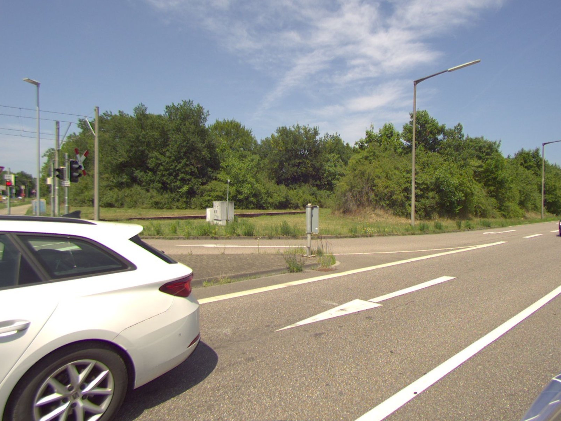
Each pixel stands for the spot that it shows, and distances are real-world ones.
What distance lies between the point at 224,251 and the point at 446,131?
29.6 meters

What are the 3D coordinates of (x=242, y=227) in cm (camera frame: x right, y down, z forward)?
(-177, 78, 1624)

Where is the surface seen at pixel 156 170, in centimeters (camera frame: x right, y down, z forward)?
(-1477, -457, 4162)

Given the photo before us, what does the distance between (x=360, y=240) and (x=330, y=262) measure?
6.85 m

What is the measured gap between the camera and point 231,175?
44.7 meters

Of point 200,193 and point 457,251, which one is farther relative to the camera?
point 200,193

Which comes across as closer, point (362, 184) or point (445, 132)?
point (362, 184)

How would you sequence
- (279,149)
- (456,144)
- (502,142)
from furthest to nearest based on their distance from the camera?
(279,149)
(502,142)
(456,144)

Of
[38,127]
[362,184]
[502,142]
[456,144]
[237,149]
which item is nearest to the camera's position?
[38,127]

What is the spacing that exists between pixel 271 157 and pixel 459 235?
4118cm

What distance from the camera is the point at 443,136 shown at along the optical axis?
113ft

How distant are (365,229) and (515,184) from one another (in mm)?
31288

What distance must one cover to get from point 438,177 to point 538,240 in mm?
14523

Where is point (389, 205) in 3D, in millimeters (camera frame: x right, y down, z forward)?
(8622, -396, 27414)

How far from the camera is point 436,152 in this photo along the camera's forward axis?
1258 inches

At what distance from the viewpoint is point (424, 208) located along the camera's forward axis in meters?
27.0

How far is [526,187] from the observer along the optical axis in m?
40.5

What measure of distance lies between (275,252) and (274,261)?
5.76 ft

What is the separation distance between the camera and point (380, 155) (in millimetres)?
28941

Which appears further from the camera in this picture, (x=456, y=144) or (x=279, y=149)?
(x=279, y=149)

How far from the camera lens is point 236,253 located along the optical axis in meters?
10.1

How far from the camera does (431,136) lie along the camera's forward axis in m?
32.5

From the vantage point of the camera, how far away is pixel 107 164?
41.7 meters
